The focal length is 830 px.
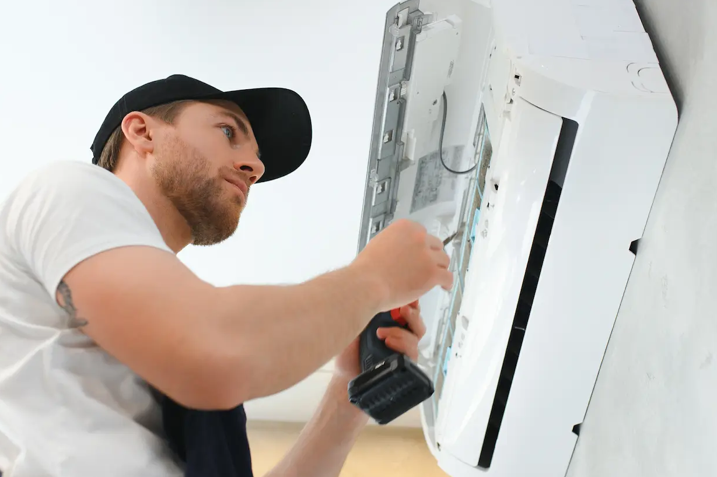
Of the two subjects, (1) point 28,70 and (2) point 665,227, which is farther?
(1) point 28,70

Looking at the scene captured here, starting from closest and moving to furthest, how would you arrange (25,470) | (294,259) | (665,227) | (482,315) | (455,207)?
(25,470) < (665,227) < (482,315) < (455,207) < (294,259)

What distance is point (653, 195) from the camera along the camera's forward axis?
1152 millimetres

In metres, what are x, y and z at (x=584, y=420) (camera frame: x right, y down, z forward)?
(0.38, 0.30, 1.38)

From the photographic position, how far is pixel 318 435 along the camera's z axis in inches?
48.2

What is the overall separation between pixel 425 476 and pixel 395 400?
1205 millimetres

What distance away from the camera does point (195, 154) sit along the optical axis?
1.13 metres

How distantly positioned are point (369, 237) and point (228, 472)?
661mm

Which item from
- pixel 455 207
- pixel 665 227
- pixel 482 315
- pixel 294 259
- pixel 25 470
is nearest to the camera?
pixel 25 470

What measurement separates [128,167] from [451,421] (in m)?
0.71

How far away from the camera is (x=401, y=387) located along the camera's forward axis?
1.08m

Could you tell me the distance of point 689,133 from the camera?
1042 millimetres

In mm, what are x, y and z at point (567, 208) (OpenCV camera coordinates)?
(292, -42, 1156)

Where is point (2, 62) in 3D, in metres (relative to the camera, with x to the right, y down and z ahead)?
(-0.74, -0.36, 1.72)

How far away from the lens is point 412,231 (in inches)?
39.5

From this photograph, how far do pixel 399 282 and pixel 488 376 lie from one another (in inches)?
18.2

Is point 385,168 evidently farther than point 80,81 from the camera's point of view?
No

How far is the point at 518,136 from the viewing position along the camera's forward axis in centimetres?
115

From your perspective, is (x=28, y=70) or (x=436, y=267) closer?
(x=436, y=267)

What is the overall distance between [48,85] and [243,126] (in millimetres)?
713

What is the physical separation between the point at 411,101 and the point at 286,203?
22.7 inches

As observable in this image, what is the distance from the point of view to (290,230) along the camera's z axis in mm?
1977

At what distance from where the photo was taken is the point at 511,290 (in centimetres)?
125
